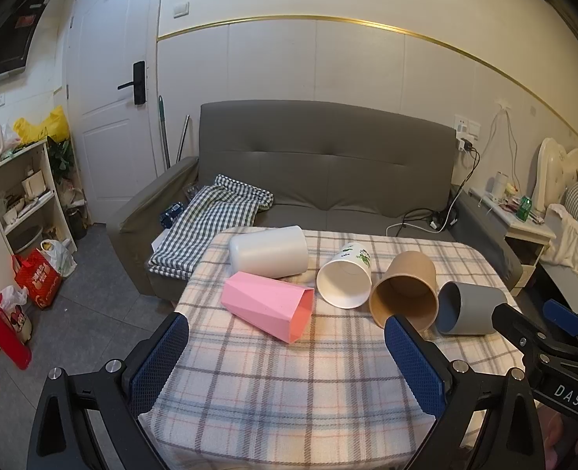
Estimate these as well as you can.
Operator: Checking: how far is the surface at (297, 401) from my camera right now (centimeters)?
Robot: 19.6 cm
Operator: need distance the surface at (198, 163) to the surface at (132, 169)
(in centimeters)
Robot: 54.3 cm
Operator: How far does the surface at (448, 256) sit from the surface at (276, 292) (centimeters)?
Robot: 38.0 cm
Operator: how far away is the surface at (132, 169) from the camera in this shot
(in centimeters)
Robot: 119.9 cm
Operator: Which is the more faraway one, the surface at (276, 292) or the surface at (321, 438)?
Robot: the surface at (276, 292)
